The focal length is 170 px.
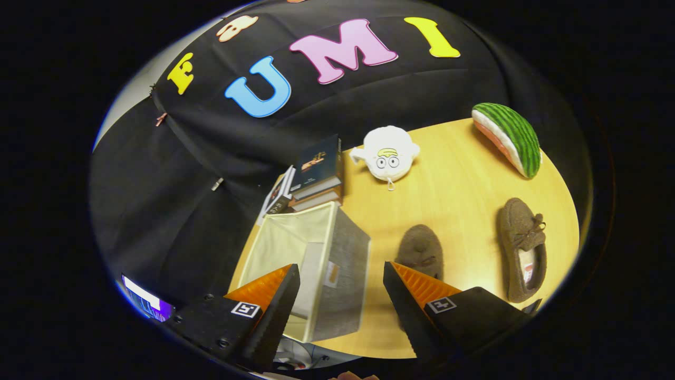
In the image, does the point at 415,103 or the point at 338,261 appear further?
the point at 415,103

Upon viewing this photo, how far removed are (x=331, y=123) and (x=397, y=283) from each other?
790mm

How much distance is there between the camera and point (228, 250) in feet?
3.02

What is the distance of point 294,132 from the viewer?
0.79m

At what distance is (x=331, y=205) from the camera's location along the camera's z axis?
28.8cm

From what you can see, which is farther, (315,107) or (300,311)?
(315,107)

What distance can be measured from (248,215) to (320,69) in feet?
3.77

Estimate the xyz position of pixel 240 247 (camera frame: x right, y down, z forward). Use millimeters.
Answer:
(-693, 400, 992)

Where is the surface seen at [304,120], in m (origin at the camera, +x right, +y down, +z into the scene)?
(-0.178, -0.417, 0.735)

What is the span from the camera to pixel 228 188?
3.483 feet

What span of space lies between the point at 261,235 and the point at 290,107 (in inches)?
26.31

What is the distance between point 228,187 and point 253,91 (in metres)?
0.79

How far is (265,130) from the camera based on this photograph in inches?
30.63

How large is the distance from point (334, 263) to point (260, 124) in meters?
0.85

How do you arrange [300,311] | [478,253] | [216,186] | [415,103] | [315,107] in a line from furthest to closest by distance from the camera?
[216,186]
[315,107]
[415,103]
[300,311]
[478,253]

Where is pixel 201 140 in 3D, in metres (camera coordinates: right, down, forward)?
(-0.911, -0.421, 0.785)

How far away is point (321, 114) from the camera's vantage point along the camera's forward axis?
708mm

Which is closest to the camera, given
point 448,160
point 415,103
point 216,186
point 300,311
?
point 300,311

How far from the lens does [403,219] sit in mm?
395

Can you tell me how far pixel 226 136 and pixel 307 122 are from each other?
20.19 inches

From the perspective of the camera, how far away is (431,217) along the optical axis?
356 mm

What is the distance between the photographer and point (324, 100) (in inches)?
25.64

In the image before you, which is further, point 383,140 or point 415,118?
point 415,118
